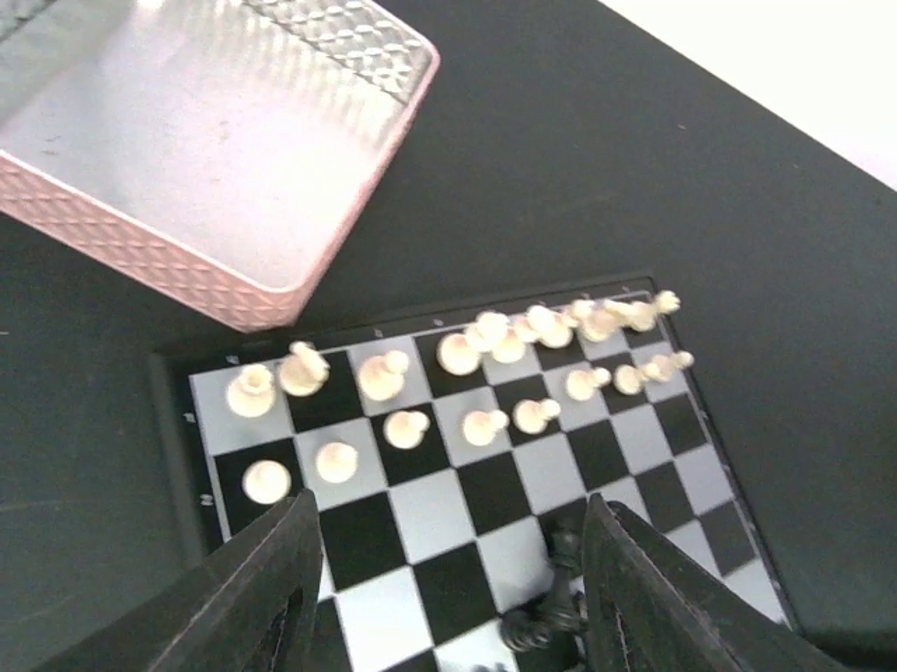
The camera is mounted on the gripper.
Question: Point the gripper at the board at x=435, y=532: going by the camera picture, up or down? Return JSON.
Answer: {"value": "down"}

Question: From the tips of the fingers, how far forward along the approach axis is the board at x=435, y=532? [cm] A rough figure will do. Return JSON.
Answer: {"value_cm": 10}

